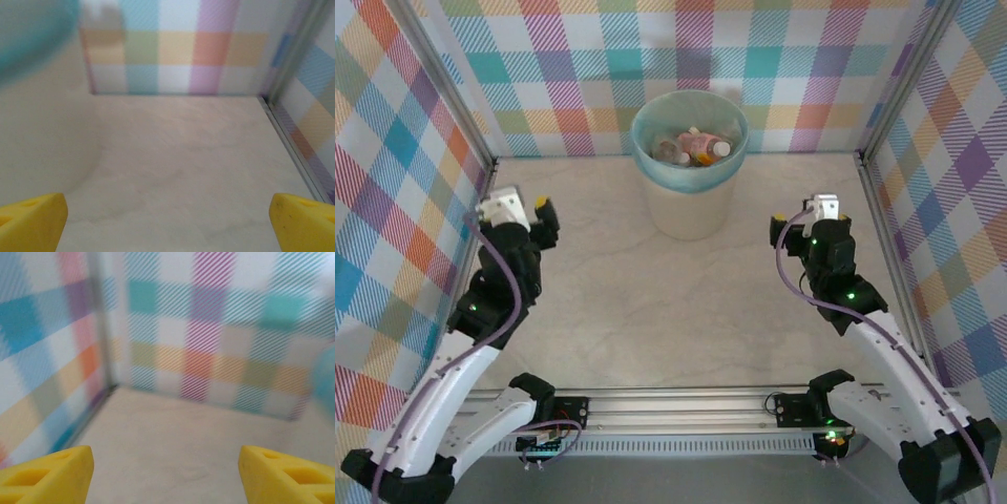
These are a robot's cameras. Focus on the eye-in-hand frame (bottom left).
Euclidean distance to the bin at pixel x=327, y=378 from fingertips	296mm
